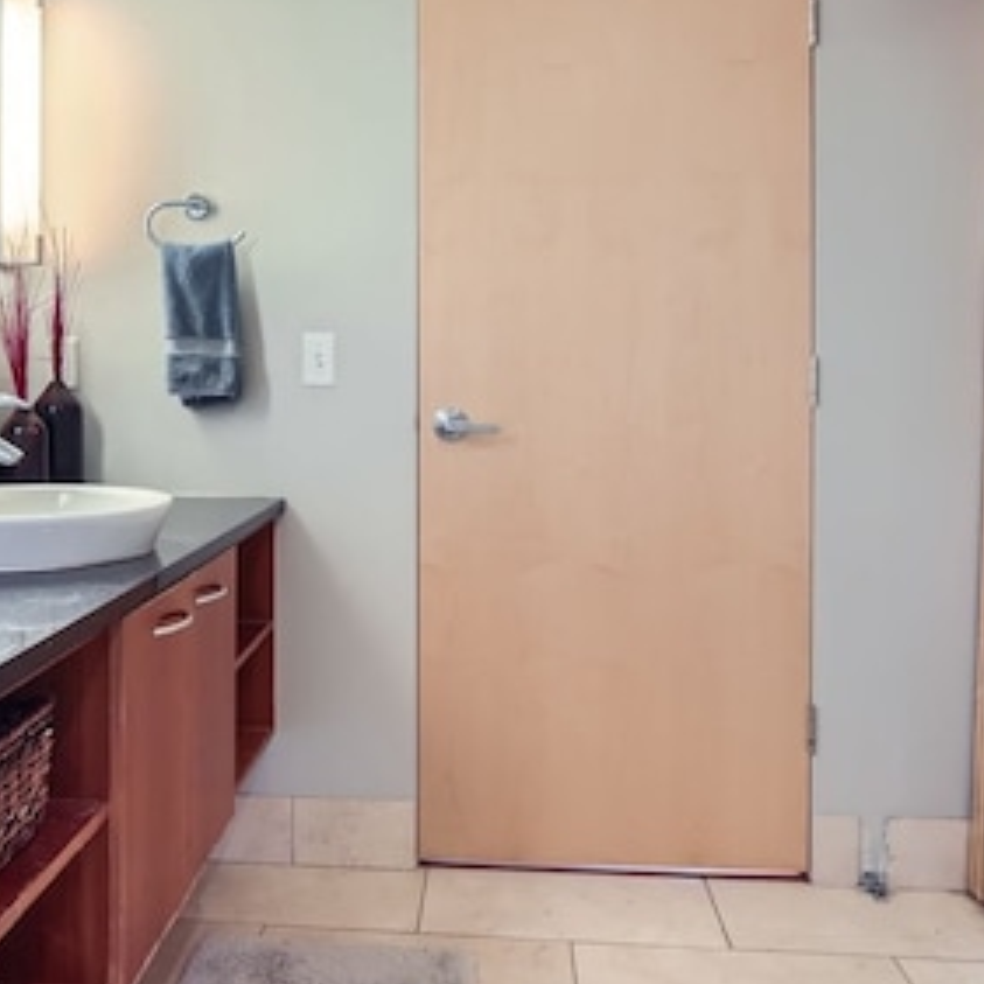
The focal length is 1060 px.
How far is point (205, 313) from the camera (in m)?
2.246
